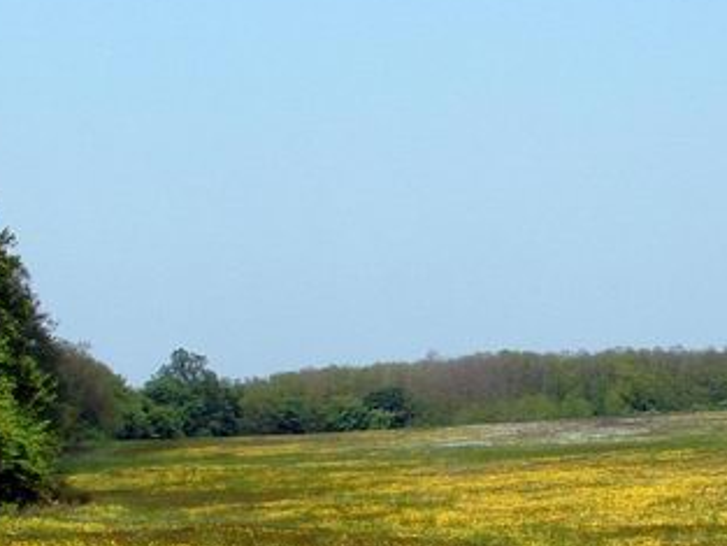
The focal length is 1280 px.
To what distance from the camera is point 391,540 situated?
30.2m

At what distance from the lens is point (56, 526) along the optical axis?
34692mm

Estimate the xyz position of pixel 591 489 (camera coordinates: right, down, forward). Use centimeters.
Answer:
(933, 886, 5132)

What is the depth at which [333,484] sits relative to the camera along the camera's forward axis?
6628 cm

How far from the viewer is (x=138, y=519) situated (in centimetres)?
4251

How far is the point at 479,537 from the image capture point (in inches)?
1332

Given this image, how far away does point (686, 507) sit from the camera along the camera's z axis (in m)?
41.1

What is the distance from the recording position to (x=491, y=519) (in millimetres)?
39981

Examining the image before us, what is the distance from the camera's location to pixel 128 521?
134ft

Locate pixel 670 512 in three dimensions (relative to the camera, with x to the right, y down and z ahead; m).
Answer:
(9.84, 7.67, 39.79)

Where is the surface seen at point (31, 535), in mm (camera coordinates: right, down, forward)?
(-7087, 5703, 28356)

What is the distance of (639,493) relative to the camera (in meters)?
46.9
